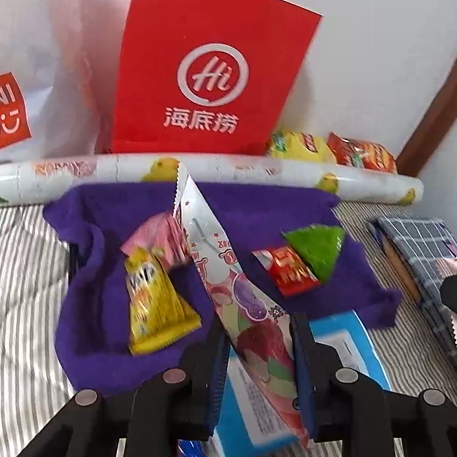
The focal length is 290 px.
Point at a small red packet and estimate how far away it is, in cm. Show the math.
Location: (287, 270)
Edges: (270, 247), (304, 292)
Span in pixels = sqrt((304 - 270)^2 + (292 - 247)^2) = 56 px
Actual span: about 6.2 cm
Depth = focal length * actual span / span in pixels = 290 * 6.2 / 56 = 32.1 cm
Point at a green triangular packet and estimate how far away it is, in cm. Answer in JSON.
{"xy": [318, 249], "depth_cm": 32.7}
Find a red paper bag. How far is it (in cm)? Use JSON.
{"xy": [211, 68], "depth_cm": 29.4}
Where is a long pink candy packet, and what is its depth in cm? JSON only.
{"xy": [238, 292], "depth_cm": 11.1}
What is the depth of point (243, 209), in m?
0.377
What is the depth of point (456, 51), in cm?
46.2
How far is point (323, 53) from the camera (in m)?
0.427
